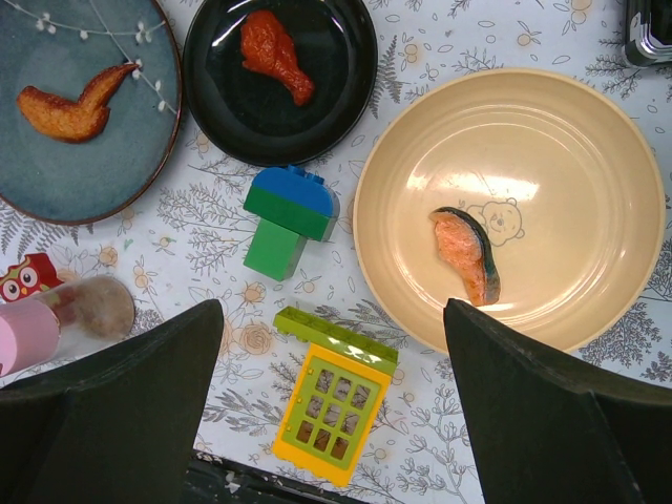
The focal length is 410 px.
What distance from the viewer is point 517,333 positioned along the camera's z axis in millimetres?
109

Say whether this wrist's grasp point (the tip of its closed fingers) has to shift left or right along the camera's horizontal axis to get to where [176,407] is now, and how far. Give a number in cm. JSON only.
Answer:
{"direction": "left", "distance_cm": 4.0}

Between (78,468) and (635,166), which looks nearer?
(78,468)

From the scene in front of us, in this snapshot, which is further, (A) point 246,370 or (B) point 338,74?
(A) point 246,370

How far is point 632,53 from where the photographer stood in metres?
0.255

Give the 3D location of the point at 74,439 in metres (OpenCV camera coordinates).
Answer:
(-0.043, 0.030, 0.066)

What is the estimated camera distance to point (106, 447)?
7.5 centimetres

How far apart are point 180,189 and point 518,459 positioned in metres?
0.324

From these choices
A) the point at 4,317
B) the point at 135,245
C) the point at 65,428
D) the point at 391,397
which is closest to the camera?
the point at 65,428

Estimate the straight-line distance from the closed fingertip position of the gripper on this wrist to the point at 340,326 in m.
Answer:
0.185

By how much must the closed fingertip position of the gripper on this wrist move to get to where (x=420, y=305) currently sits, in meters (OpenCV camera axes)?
(0.064, 0.017, 0.159)

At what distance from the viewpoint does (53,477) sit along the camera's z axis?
6.4 centimetres

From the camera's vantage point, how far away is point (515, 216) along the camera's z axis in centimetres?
29.6

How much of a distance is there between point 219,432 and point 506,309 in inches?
10.28

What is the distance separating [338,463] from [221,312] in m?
0.211

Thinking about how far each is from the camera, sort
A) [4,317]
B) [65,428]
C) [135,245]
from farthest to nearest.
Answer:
[135,245] > [4,317] > [65,428]

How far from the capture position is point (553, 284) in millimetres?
295

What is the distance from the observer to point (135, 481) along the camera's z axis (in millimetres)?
86

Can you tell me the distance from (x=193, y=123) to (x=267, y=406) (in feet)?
0.802

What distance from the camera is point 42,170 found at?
35.3 centimetres

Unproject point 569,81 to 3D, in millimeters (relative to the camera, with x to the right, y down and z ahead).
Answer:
(148, -111, 259)

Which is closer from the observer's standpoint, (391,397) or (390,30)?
(390,30)

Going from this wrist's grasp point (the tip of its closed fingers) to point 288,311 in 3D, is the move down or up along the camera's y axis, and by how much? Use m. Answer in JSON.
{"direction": "down", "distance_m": 0.024}

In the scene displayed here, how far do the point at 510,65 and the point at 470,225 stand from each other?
11.7 cm

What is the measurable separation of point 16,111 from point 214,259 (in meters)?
0.218

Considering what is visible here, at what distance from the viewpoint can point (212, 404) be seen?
14.10 inches

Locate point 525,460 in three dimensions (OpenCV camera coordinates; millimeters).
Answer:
(40, 43, 86)
